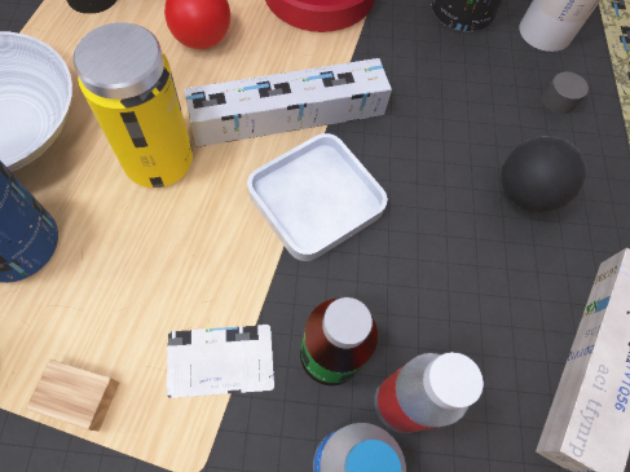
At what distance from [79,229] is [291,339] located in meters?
0.219

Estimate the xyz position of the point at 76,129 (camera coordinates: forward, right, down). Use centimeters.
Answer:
(48.0, -24.0, -10.7)

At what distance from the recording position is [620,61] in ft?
5.926

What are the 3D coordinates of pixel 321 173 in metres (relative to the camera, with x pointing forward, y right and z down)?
(0.475, 0.006, -0.060)

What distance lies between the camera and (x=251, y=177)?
1.485ft

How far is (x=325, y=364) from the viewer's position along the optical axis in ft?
1.072

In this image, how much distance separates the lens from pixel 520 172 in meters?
0.435

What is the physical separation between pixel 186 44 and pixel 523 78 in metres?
0.365

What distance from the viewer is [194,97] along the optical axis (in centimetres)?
45.8

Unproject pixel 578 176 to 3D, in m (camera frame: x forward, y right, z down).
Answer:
(0.426, 0.222, -0.050)

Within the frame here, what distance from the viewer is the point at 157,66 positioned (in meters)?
0.347

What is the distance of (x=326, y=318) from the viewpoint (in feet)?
1.006

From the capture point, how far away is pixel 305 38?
1.813 feet

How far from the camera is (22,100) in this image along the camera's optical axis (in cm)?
48.6

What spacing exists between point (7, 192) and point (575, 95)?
52.5 cm

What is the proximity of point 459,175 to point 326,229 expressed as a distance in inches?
5.82

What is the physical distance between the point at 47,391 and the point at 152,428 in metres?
0.083

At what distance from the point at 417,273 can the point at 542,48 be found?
12.54 inches
